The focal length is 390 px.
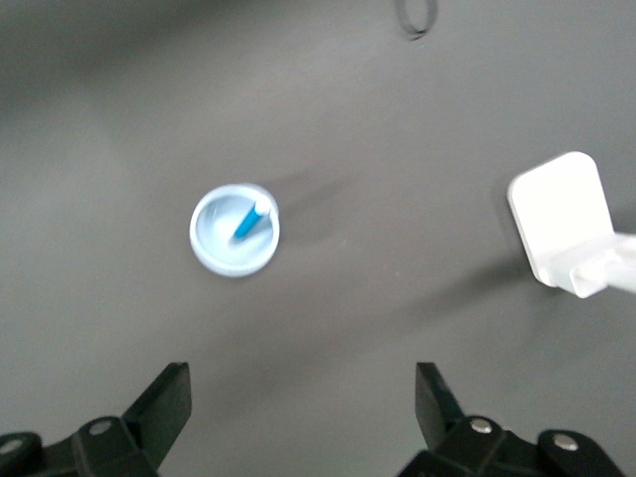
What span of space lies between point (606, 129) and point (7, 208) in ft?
2.550

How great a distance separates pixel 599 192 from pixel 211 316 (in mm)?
547

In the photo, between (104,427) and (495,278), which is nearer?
(104,427)

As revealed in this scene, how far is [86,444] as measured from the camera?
3.95 inches

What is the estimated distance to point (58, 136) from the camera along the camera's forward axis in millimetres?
456

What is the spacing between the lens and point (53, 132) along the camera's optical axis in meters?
0.455

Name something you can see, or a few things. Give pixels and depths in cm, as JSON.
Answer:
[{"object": "blue cup", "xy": [212, 247], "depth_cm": 43.9}]

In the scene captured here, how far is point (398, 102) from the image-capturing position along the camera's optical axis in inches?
18.98

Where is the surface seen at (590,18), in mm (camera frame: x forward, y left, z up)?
(481, -340, 279)

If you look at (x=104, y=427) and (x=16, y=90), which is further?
(x=16, y=90)

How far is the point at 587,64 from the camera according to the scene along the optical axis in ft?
1.614

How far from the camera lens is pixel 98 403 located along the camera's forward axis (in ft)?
1.732

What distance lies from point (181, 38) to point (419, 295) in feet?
1.458

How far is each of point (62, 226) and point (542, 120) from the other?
631mm

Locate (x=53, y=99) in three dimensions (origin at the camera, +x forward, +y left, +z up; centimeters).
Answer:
(44.8, 31.5, 16.5)

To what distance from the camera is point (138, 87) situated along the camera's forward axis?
0.453 meters

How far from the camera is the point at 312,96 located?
1.548ft

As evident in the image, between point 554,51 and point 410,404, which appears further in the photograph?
point 410,404
